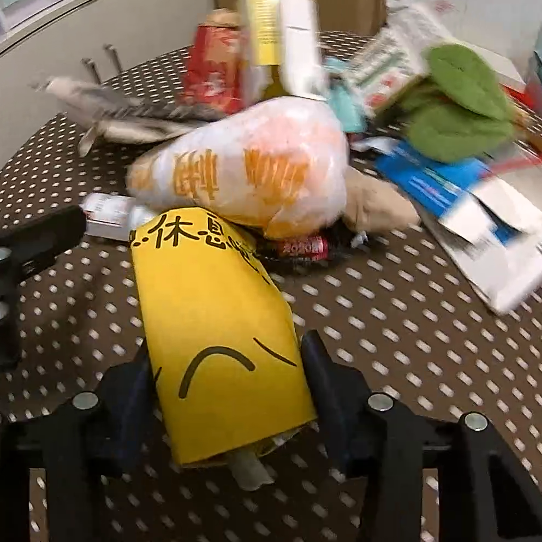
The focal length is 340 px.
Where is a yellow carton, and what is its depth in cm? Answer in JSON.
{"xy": [221, 332], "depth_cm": 9.6}
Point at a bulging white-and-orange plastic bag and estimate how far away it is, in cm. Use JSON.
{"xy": [260, 168], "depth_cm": 12.6}
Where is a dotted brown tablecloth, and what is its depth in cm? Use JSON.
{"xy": [423, 353], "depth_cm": 12.7}
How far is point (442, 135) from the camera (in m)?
0.146
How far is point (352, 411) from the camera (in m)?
0.074
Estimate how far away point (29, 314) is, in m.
0.164
